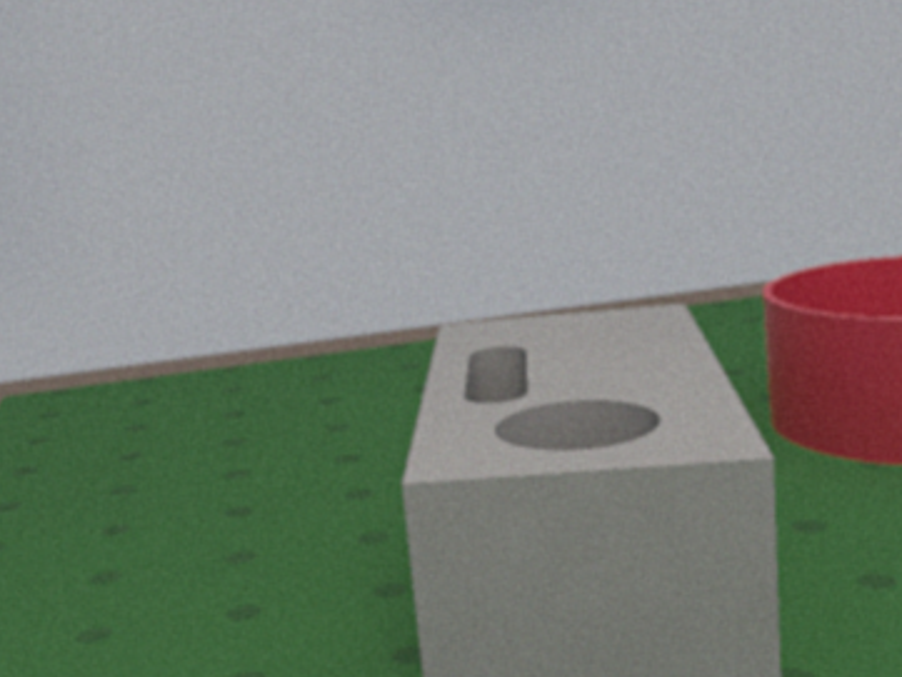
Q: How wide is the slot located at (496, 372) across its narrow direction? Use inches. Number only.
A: 0.8
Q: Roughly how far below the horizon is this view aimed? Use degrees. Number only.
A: 13
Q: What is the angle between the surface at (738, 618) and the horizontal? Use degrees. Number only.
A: 90
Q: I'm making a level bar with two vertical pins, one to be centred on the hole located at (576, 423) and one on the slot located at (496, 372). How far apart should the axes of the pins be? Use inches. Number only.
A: 2.6
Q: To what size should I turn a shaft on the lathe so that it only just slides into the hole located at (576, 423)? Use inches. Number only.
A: 1.8
